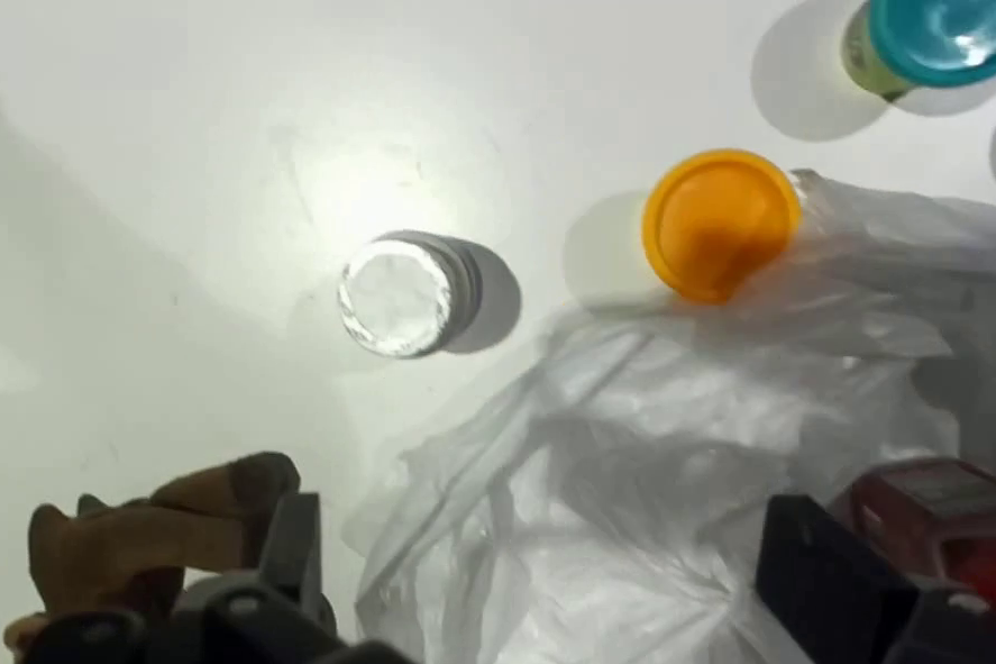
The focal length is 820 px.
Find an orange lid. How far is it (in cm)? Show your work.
Position in the image: (722, 209)
Edge pixels: (674, 169), (759, 267)
Apparent size = √((759 − 674)² + (267 − 169)²) = 130 px
True size ≈ 4.4 cm
Depth = focal length × true size ÷ apparent size = 820 × 4.4 ÷ 130 = 27.8 cm
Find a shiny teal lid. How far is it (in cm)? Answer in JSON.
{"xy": [951, 43], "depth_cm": 25.2}
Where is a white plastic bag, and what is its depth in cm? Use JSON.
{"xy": [562, 537], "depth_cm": 36.4}
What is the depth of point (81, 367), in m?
0.402
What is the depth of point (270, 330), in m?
0.378
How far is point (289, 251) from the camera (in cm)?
37.0
